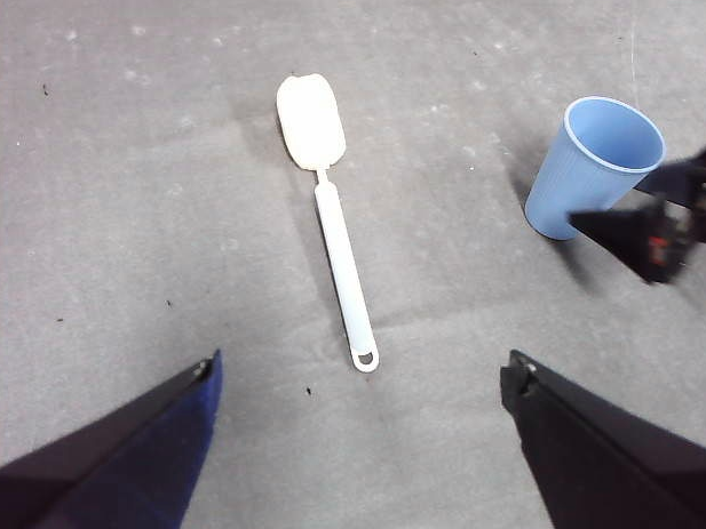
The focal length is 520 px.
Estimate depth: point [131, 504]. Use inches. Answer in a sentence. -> The picture puts point [131, 504] at a depth of 3.5 inches.
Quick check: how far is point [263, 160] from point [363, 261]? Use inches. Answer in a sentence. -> The real-world distance between point [263, 160] and point [363, 261] is approximately 5.4 inches.
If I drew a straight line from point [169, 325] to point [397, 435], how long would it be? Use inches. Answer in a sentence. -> Taking depth into account, point [169, 325] and point [397, 435] are 7.1 inches apart.
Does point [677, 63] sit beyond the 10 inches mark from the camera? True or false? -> True
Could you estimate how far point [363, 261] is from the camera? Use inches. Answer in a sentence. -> From the look of it, point [363, 261] is 17.1 inches from the camera.
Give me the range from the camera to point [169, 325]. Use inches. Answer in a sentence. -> The picture puts point [169, 325] at a depth of 14.9 inches.
